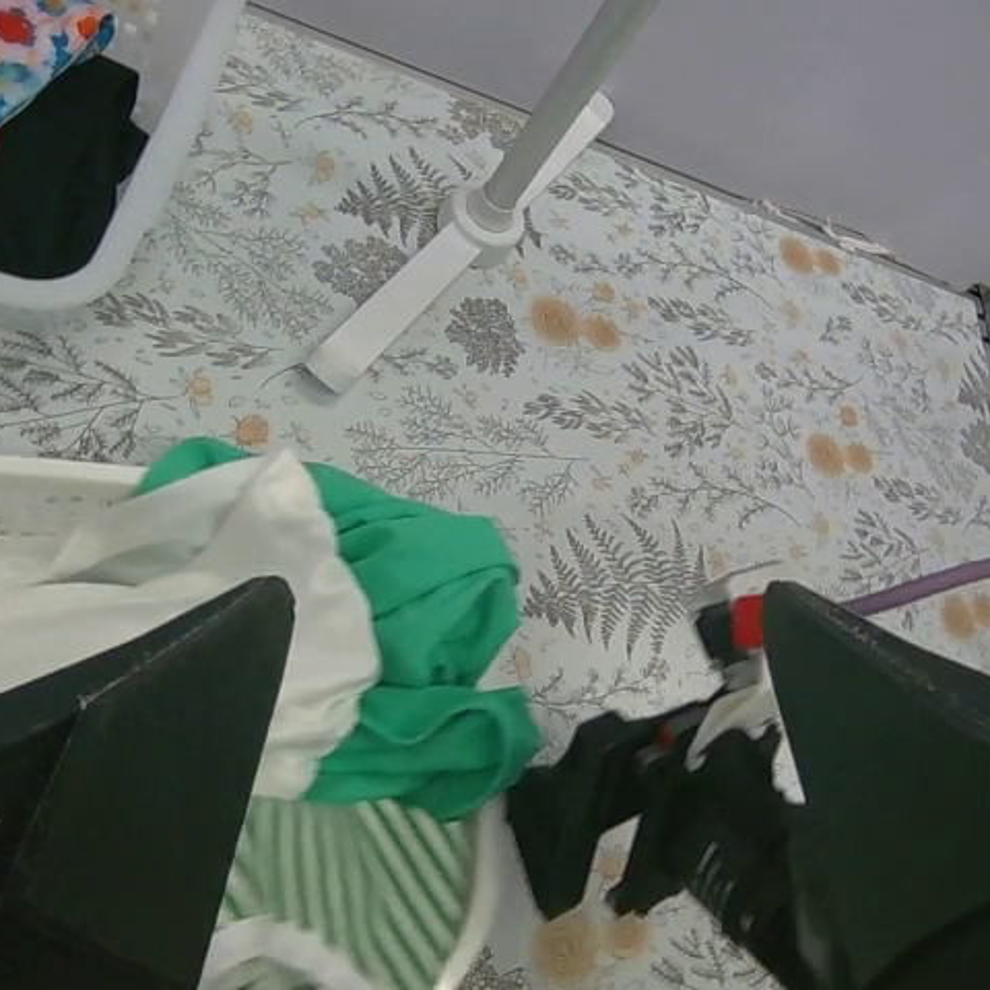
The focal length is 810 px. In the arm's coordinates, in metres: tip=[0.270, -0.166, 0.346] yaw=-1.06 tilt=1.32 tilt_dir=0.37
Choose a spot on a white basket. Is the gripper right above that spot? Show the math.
White basket: pixel (174, 112)
Where the gripper would land: (234, 756)
Error right in the image ≈ -0.090 m
Error up in the image ≈ 0.291 m
Image right, in the arm's axes = (cos(yaw), sin(yaw)) = (cos(-1.06), sin(-1.06)) = (0.489, -0.872)
Image up, in the arm's axes = (-sin(yaw), cos(yaw)) = (0.872, 0.489)
Move = error right × image right + error up × image up = -0.090 × (0.489, -0.872) + 0.291 × (0.872, 0.489) = (0.210, 0.221) m
Goal = tip + move = (0.270, -0.166) + (0.210, 0.221) = (0.480, 0.055) m
Length of the move = √(0.210² + 0.221²) = 0.305 m
Lined up (within 0.02 m)? 0.305 ≥ 0.02, so no
